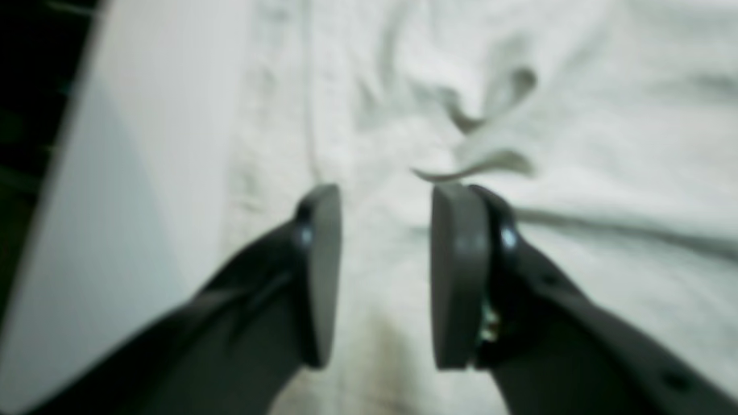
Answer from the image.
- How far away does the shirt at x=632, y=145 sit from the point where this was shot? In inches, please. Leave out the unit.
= 6.9
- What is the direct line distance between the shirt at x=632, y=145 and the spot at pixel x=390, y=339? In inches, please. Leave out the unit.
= 5.2
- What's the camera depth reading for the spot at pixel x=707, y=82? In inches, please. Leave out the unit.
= 6.7
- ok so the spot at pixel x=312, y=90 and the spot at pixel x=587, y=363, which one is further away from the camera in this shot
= spot at pixel x=312, y=90
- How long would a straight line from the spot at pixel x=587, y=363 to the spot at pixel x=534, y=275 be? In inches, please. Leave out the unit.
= 0.9
